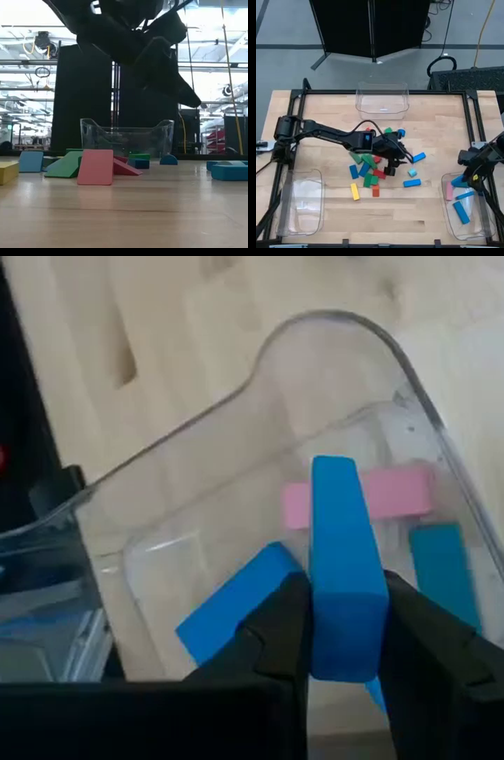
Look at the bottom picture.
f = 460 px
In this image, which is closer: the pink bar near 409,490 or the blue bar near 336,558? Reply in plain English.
The blue bar, by the look of it.
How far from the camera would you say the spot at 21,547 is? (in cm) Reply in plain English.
Depth: 26.8 cm.
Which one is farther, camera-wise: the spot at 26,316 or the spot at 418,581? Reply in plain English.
The spot at 26,316 sits farther back.
